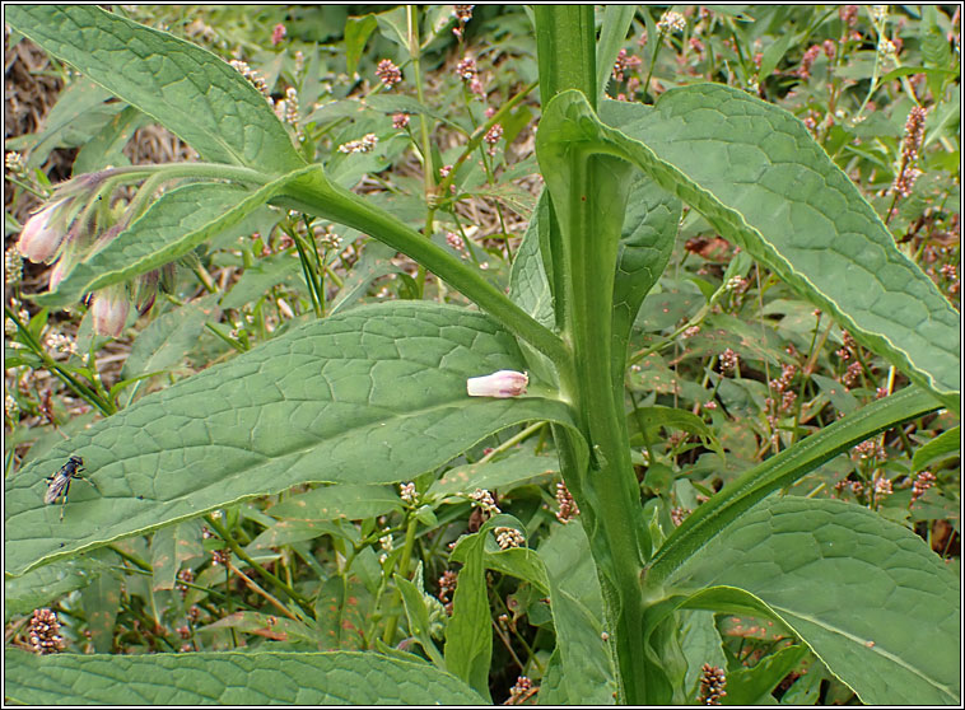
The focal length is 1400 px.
Taking depth into account, what's the distance between the green stem seen at (x=591, y=346) and the pale flower bud seen at (x=498, y=384), in mm? A rough figure will do. Don't use digits. Twenty-five millimetres
Taking depth into account, what's the distance between the fly seen at (x=64, y=482) and the large green leaf seen at (x=280, y=428), in mm? A rough figure will do. Don't use digits. Fifty millimetres
How far from the camera would you say the fly seen at (x=64, y=482) is, in mm? A rough figure will do. Don't use digits. Three hundred sixteen millimetres
what is distance of the large green leaf seen at (x=280, y=428) to the camera
I need it in mm. A rough figure will do. Don't use digits. Three hundred twenty-one millimetres
Need to know how long the pale flower bud seen at (x=498, y=384) is before moving on. I need it in mm. A rough figure will do. Don't use digits. Fifteen millimetres
Hey, how wide's the pale flower bud seen at (x=498, y=384), in mm? A rough figure will do. Don't use digits. Six millimetres
